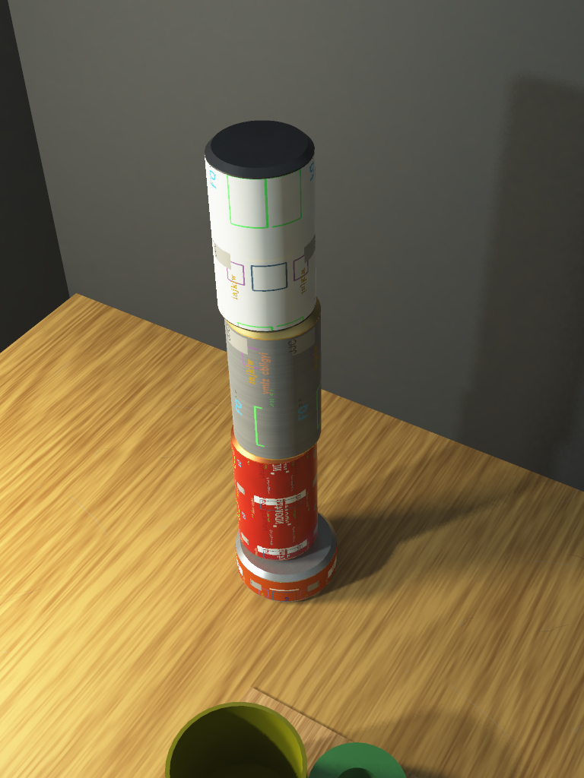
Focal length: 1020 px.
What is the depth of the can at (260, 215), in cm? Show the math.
True size: about 13.3 cm
Edges: (259, 120), (262, 332)
Size in pixels = sqrt((262 - 259)^2 + (332 - 120)^2) = 212 px
Depth = focal length * true size / size in pixels = 1020 * 13.3 / 212 = 64.0 cm
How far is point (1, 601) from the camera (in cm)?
85.5
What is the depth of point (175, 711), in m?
0.78
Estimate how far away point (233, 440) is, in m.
0.77
